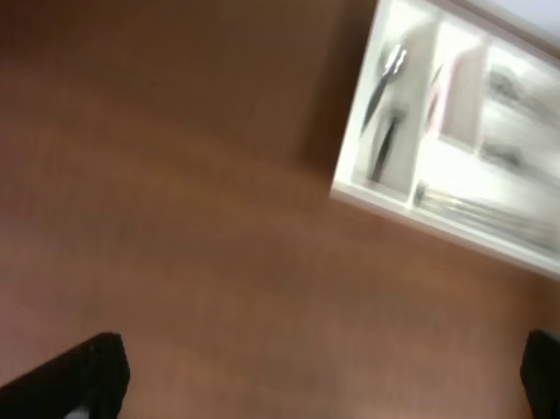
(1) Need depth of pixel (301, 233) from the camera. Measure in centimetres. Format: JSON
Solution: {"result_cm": 46.4}
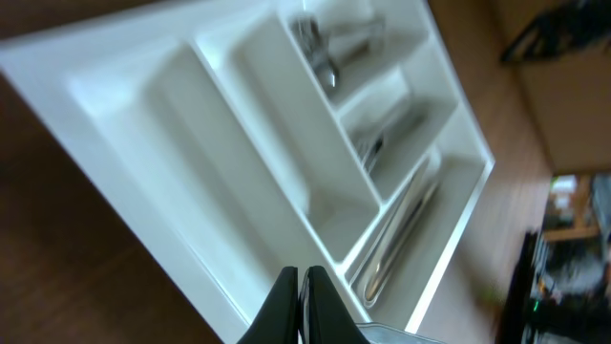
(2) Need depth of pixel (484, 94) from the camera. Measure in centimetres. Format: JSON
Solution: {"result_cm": 62.3}
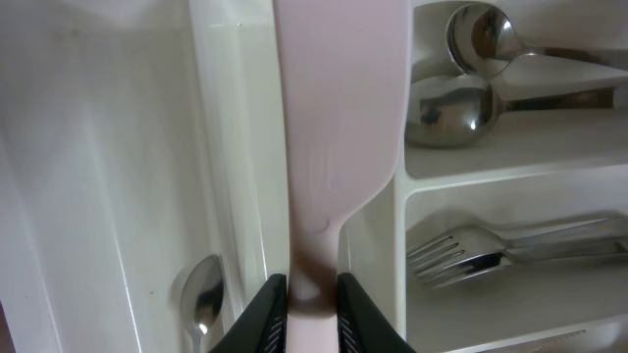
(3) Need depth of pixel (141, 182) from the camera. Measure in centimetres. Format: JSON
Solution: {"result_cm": 17.5}
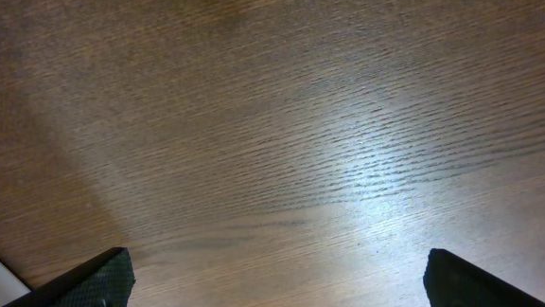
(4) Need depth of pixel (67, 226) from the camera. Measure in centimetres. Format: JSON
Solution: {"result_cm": 18.4}
